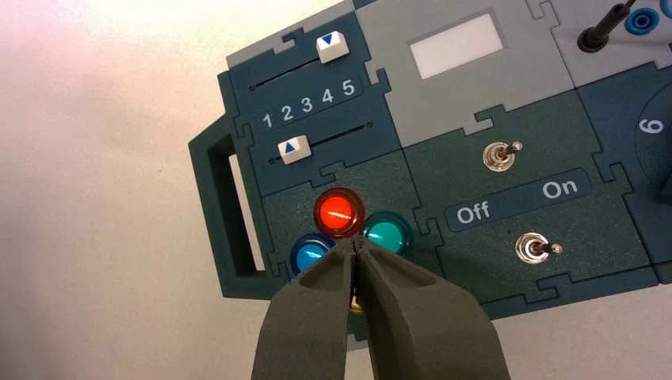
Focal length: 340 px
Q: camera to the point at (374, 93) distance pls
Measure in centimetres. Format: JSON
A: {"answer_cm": 21.3}
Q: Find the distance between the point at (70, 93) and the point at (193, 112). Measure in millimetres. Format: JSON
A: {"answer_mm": 185}
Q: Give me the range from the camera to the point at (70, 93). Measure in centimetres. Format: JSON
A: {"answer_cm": 40.6}
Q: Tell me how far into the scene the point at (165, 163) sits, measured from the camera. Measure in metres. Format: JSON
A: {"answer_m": 0.357}
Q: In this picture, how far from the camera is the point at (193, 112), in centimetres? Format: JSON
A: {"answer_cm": 35.3}
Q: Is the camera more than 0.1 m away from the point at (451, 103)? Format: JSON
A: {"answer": true}
